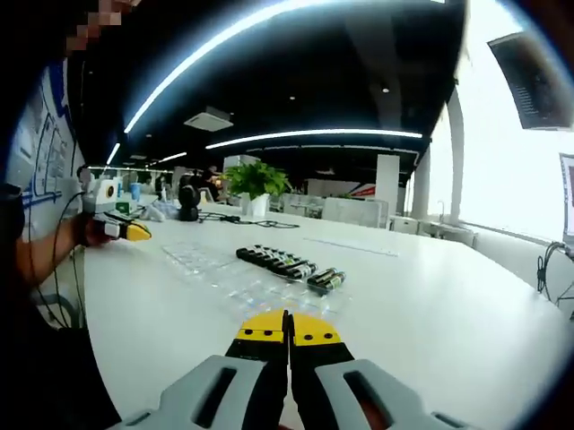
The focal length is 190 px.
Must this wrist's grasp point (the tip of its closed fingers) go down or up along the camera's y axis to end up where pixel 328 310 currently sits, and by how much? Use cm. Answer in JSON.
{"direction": "down", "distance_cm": 5.1}

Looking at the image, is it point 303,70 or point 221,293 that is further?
point 303,70

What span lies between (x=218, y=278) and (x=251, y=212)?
83.3cm

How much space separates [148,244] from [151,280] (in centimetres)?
19.2

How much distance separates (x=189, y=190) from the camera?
25.32 inches

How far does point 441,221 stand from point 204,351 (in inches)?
119.23

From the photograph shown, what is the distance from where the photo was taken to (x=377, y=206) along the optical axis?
1.395 meters

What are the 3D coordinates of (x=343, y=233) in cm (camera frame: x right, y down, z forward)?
(20.4, 5.3, 76.7)

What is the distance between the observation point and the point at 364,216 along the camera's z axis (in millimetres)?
1429

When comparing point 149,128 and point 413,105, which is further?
point 149,128

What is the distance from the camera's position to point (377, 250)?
0.513 meters

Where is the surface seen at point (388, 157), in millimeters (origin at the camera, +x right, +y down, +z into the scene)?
(2907, -1960, 5118)

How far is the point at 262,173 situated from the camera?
97.4 cm

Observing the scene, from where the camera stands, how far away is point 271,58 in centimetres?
194.2

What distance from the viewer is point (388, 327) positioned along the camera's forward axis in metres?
0.165

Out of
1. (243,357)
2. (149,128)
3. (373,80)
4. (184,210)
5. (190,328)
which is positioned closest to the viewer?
(243,357)

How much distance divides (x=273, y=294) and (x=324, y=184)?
5862 mm

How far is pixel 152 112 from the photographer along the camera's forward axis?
3015 millimetres

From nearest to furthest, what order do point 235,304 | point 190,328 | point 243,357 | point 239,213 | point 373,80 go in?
point 243,357 → point 190,328 → point 235,304 → point 239,213 → point 373,80

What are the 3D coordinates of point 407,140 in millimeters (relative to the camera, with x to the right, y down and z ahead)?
(2952, -2105, 3999)

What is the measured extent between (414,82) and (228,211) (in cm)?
314.4

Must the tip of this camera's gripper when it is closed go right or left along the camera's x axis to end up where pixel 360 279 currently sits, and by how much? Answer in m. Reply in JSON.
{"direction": "right", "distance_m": 0.104}

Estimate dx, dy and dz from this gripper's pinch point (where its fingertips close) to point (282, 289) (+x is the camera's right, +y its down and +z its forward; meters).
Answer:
(-0.029, 0.040, 0.120)

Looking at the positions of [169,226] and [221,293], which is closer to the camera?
[221,293]

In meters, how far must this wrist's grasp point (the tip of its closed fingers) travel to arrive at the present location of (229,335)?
0.084

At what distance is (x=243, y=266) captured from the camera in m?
0.315

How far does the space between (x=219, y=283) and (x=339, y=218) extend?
135.8 centimetres
